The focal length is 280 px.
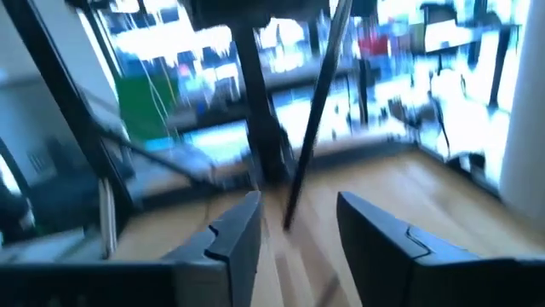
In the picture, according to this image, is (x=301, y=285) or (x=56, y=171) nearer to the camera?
(x=301, y=285)

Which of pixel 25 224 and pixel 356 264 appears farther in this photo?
pixel 25 224

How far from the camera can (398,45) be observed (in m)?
2.54

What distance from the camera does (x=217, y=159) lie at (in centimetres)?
84.1

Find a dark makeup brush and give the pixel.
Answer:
[311, 128]

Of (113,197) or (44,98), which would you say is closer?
(113,197)

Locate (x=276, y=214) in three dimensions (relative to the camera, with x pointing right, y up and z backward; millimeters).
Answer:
(-2, -123, -571)

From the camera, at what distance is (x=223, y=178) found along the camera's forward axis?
0.70 metres

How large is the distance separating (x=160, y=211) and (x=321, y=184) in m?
0.38

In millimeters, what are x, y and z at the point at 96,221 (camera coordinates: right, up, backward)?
(-425, -156, -643)

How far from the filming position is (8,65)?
5.214 ft

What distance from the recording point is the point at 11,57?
1.58 metres

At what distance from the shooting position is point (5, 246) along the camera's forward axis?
62.8 cm

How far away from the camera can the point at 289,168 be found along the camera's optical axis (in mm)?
673

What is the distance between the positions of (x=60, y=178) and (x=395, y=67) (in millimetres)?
3036

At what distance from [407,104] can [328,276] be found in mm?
2276

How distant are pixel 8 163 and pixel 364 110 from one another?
2.83 metres

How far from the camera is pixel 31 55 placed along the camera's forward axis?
0.46 m
